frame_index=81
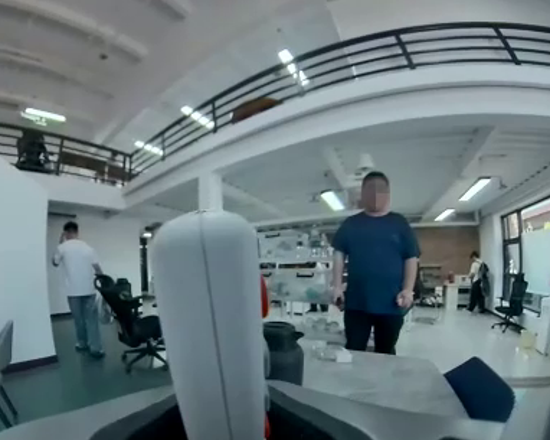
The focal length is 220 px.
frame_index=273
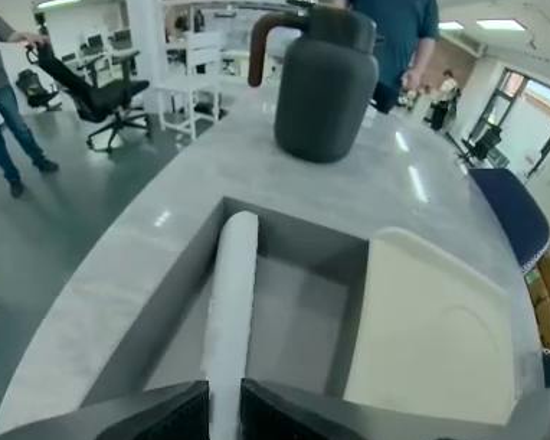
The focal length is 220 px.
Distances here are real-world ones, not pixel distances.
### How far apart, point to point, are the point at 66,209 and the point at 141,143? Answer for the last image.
0.96 m

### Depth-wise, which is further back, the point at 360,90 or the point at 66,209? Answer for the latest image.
The point at 66,209

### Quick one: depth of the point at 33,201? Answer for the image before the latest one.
1.56 m

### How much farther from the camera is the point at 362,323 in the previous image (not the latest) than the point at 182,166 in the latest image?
1.19 m

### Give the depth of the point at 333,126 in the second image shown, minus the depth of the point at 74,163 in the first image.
-2.95 m

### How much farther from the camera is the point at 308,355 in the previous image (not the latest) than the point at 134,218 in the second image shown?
0.58 m

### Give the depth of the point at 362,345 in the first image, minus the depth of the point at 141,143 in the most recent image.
-0.31 m

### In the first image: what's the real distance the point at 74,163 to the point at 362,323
5.33 m

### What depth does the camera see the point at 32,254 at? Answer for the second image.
0.80 m

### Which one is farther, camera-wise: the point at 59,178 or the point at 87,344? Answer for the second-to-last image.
The point at 59,178

